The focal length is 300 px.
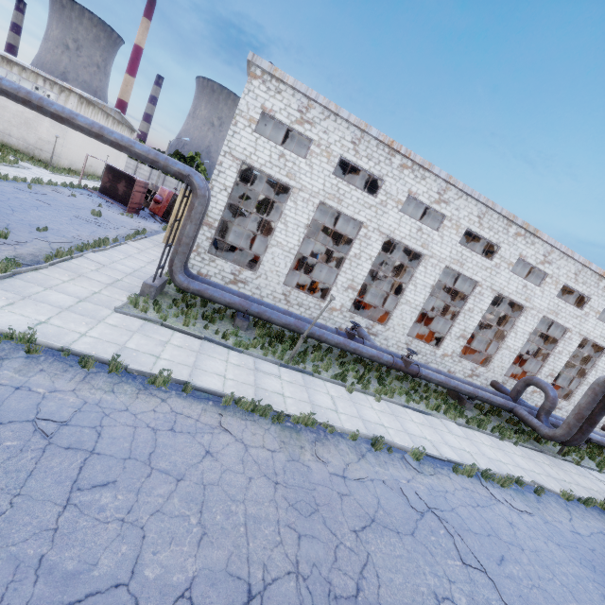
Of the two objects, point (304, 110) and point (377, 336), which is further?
point (377, 336)

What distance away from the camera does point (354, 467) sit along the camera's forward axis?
26.1 feet

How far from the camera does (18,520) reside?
4023 mm

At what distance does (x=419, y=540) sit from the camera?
265 inches

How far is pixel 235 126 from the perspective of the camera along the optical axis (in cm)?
1491

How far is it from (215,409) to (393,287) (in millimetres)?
34409

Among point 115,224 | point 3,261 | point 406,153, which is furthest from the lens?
point 115,224

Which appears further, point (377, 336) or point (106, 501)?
point (377, 336)

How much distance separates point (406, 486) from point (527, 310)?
61.4 ft

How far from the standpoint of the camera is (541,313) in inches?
840

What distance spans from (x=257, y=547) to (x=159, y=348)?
615cm

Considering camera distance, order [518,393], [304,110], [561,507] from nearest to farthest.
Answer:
[561,507]
[304,110]
[518,393]

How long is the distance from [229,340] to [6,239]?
30.3 ft

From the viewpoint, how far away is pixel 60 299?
9406mm

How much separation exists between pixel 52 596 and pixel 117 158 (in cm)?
5255

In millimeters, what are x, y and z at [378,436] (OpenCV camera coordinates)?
(2472, 4346, 9828)

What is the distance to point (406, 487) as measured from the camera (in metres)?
8.20

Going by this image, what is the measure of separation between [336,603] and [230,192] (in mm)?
15775

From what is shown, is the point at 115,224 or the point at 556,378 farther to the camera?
the point at 556,378

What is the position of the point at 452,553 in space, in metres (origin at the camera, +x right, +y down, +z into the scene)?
(3.36, 5.63, 6.79)

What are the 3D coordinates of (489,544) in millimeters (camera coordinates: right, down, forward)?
(4692, 6069, 7602)

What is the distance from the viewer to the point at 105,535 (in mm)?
4285

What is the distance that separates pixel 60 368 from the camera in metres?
6.80
